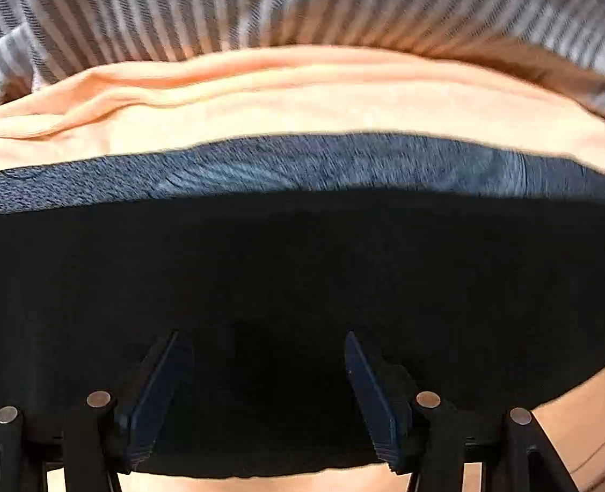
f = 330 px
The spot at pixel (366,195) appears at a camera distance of 20 centimetres.
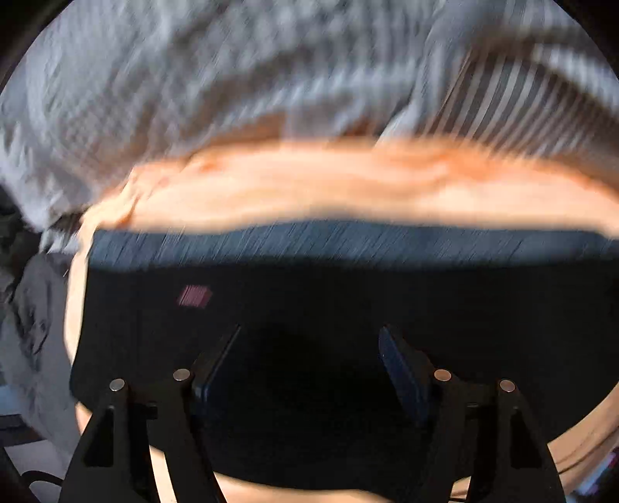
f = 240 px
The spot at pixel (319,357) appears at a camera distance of 14 centimetres.
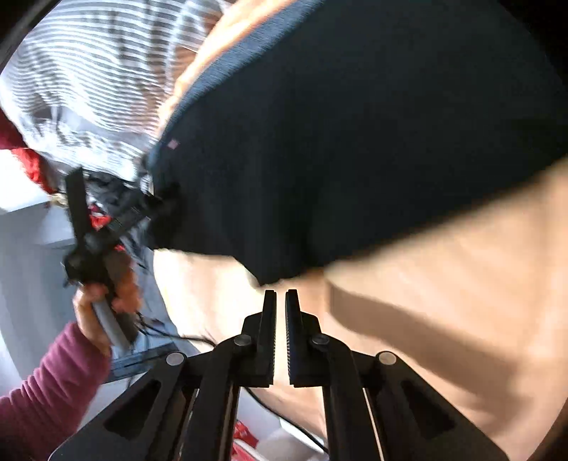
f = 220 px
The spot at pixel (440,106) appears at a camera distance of 6 centimetres.
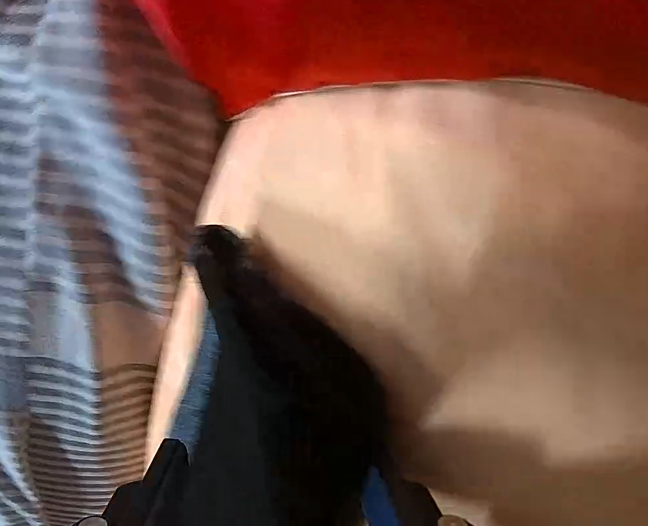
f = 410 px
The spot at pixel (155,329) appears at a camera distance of 26 centimetres.
